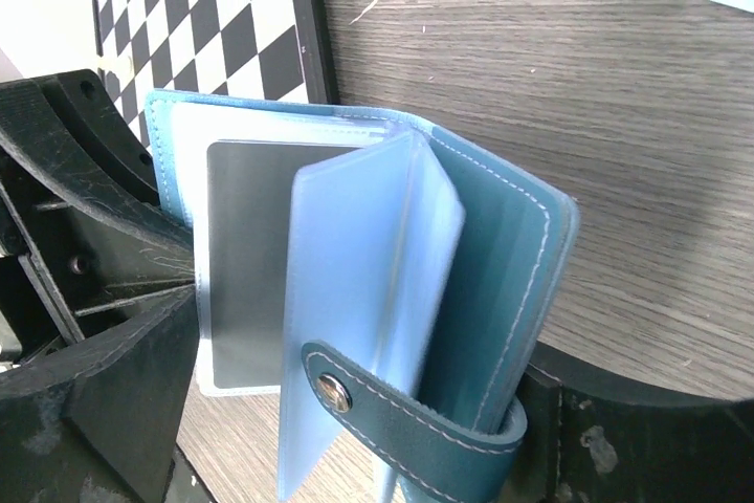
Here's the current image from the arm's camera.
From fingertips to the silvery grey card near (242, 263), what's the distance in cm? The silvery grey card near (242, 263) is located 3.0 cm from the end effector's fingertips.
